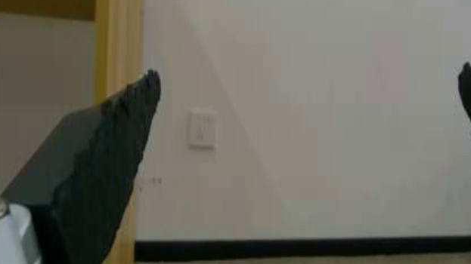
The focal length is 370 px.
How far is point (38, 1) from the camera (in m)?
1.008
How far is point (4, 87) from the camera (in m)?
1.052
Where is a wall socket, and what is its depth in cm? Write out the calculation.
Location: (202, 120)
Edge pixels: (188, 128), (216, 128)
Span in pixels = 216 - 188 = 28 px
Physical span: about 8.8 cm
Depth = focal length * physical span / span in pixels = 370 * 8.8 / 28 = 116.3 cm
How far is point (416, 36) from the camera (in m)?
1.304
